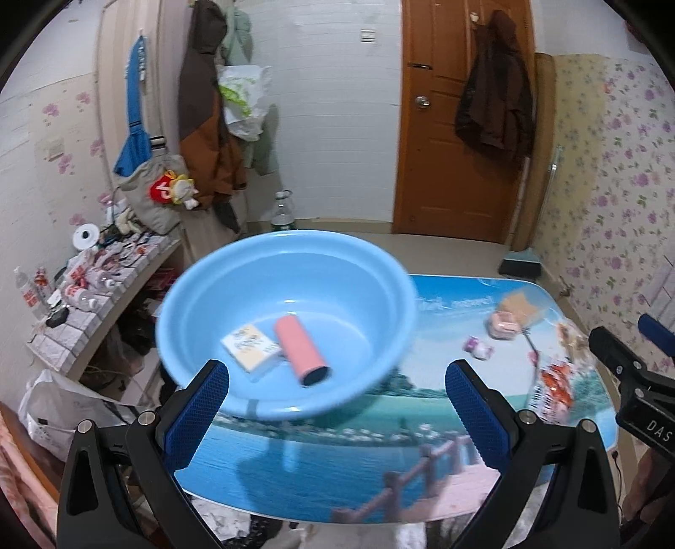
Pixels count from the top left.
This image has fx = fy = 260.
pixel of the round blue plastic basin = 202,295
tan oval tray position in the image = tan oval tray not visible
